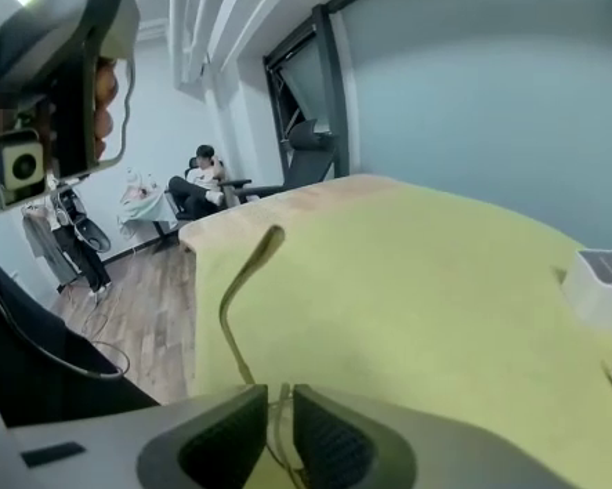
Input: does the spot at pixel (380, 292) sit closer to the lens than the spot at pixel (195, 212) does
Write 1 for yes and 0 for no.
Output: 1
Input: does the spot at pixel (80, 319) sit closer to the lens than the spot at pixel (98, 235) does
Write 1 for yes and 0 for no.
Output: 1
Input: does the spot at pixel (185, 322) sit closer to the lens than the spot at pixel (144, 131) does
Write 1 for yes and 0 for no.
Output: 1
